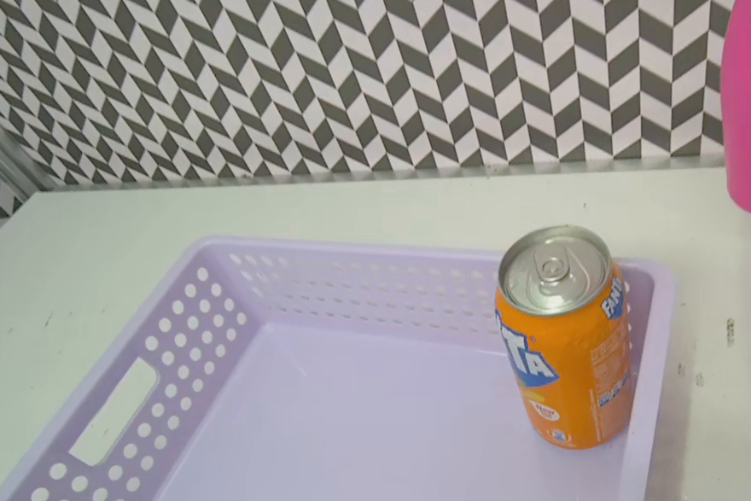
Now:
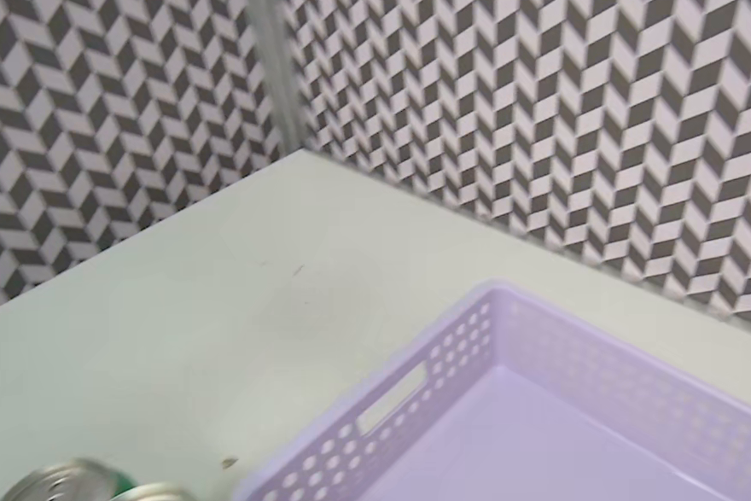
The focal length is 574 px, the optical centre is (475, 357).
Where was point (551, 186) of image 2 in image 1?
[281, 114]
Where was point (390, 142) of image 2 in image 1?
[117, 144]
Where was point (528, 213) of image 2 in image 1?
[280, 154]
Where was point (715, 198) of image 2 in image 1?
[427, 50]
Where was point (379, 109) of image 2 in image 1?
[87, 114]
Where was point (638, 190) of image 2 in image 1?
[357, 78]
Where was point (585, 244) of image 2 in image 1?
[345, 160]
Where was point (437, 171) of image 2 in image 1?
[176, 152]
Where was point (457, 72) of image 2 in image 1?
[126, 37]
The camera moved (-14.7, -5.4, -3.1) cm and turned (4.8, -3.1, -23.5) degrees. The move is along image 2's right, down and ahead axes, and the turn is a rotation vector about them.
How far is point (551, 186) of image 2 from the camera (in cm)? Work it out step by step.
Same point in image 1: (281, 114)
Lens distortion: small, but non-square pixels can throw off triangulation
Depth by eye ≈ 60.7 cm
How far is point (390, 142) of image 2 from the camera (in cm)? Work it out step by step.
Same point in image 1: (117, 144)
Lens distortion: small, but non-square pixels can throw off triangulation
Depth by eye ≈ 70.3 cm
